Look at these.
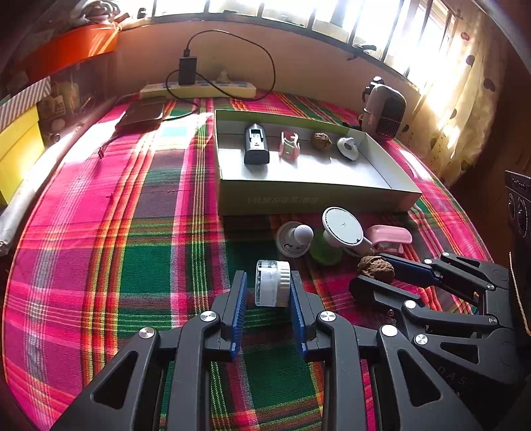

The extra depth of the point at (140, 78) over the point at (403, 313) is 26.8 cm.
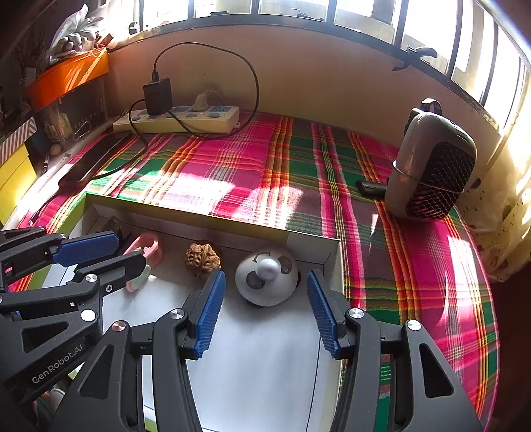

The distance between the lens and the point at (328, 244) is 14.2 cm.
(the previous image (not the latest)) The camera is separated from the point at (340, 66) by 44.4 cm.
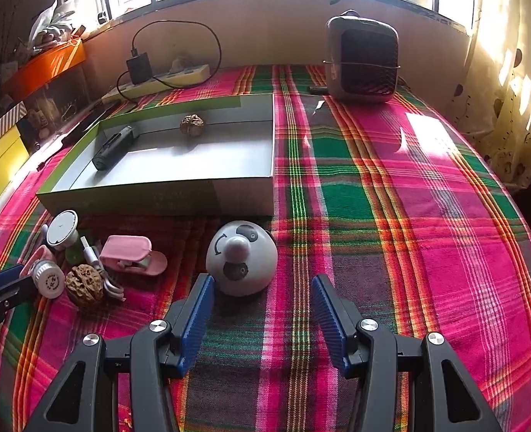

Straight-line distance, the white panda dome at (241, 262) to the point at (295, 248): 4.2 cm.
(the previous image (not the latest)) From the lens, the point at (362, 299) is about 14.7 cm away.
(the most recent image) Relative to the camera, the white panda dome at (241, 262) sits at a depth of 12.4 cm.
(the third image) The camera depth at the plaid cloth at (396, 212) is 16.6 cm.
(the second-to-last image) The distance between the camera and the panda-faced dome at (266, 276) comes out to 13.2 cm.
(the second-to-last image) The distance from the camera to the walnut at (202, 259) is 13.2 cm.
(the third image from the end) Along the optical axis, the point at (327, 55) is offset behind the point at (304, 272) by 27.4 cm.
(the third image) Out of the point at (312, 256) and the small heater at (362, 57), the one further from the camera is the small heater at (362, 57).
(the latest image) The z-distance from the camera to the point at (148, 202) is 16.3 cm.
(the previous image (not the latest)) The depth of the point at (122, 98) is 37.2 cm.
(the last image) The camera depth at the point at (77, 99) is 44.3 cm.
